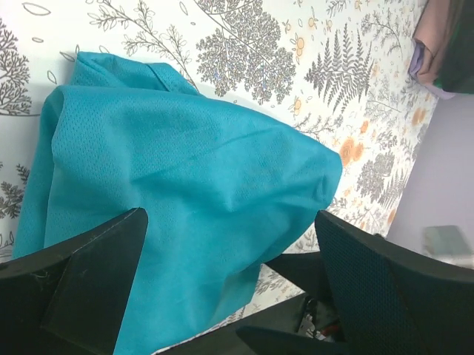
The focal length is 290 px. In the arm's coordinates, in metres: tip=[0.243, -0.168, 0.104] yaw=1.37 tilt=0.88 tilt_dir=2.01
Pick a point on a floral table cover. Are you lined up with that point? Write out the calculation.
Floral table cover: pixel (320, 64)
Going straight down, the gripper lands at: (180, 189)
Error right in the image ≈ 0.214 m
Error up in the image ≈ 0.068 m
Image right, in the arm's axes = (cos(yaw), sin(yaw)) = (cos(1.37), sin(1.37)) = (0.199, 0.980)
Image up, in the arm's axes = (-sin(yaw), cos(yaw)) = (-0.980, 0.199)
Move = error right × image right + error up × image up = 0.214 × (0.199, 0.980) + 0.068 × (-0.980, 0.199) = (-0.024, 0.223) m
New position = tip + move = (0.243, -0.168) + (-0.024, 0.223) = (0.219, 0.055) m
Distance to move = √((-0.024)² + 0.223²) = 0.224 m
Lined up (within 0.02 m)? 0.224 ≥ 0.02, so no
